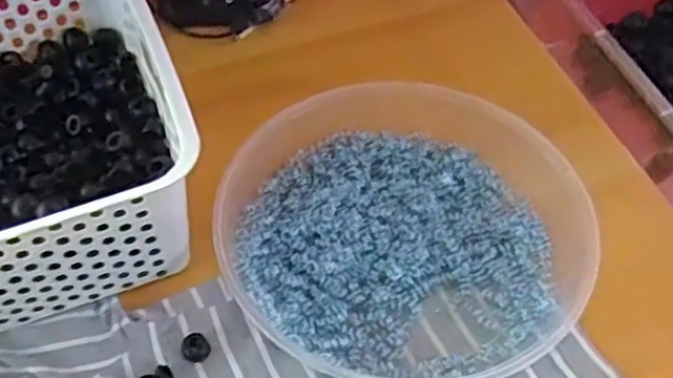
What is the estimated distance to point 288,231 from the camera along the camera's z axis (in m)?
0.475

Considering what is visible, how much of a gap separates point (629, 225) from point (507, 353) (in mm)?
144

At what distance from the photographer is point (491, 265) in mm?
476

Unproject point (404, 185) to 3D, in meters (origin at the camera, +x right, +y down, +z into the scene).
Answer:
(0.045, -0.002, 0.511)

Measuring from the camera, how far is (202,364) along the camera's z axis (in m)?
0.436

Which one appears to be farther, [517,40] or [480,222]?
[517,40]

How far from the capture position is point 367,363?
1.400 feet

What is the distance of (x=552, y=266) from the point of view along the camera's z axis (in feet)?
1.557

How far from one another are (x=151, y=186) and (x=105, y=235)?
4.1 centimetres

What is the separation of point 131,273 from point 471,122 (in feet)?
0.821

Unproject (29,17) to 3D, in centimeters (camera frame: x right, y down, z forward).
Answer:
(-21.2, -11.9, 49.4)

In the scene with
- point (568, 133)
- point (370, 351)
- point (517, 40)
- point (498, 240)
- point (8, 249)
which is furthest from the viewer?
point (517, 40)

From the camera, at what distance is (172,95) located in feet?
1.364

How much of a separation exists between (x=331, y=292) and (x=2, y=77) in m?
0.280

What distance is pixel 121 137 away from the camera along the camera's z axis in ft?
1.506

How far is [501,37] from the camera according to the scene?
62.7 centimetres

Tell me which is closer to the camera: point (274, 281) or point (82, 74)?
point (274, 281)

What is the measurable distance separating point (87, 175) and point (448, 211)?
0.236 m

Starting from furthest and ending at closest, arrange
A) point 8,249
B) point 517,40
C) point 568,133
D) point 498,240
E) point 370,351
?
point 517,40 > point 568,133 > point 498,240 > point 370,351 > point 8,249

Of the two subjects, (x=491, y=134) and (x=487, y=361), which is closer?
(x=487, y=361)

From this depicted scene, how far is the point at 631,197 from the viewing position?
529mm

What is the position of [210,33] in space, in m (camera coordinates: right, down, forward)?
(-0.107, -0.131, 0.618)

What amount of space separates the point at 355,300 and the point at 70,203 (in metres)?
0.180
